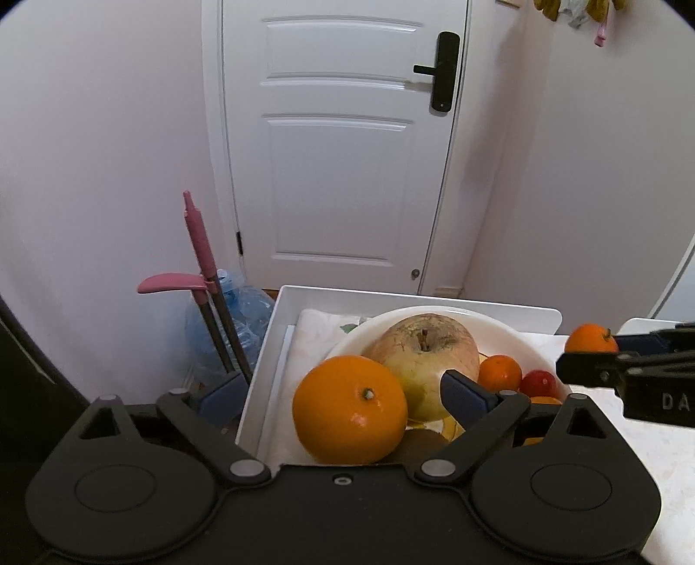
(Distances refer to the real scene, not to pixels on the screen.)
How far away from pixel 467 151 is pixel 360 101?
0.389 metres

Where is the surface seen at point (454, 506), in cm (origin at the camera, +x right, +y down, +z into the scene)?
(2.1, 3.8, 4.9)

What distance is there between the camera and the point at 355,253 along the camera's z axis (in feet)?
4.183

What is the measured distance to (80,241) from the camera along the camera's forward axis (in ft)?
1.532

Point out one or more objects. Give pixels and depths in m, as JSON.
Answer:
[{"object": "white bowl", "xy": [512, 335], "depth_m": 0.244}, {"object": "cherry tomato", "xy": [538, 384], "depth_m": 0.199}, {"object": "big orange", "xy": [350, 408], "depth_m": 0.143}, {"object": "large apple", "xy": [423, 363], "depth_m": 0.181}, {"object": "white tray", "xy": [416, 299], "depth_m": 0.264}, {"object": "white door", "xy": [343, 143], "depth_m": 0.973}]

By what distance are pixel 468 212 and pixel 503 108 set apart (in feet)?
1.358

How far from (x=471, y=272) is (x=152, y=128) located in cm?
121.8

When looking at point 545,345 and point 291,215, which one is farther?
point 291,215

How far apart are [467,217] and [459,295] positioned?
390 mm

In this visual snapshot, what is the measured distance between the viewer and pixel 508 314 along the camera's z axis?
0.268 meters

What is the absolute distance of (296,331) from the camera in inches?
10.45

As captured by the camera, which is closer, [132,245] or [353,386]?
[353,386]

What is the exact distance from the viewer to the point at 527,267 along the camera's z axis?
2.626 feet

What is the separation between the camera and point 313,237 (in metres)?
1.235

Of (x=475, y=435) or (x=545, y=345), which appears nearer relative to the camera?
(x=475, y=435)

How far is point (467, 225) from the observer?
1.147m

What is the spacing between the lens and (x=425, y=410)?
0.182 metres

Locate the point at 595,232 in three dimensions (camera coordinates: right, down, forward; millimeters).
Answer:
(518, -142, 505)
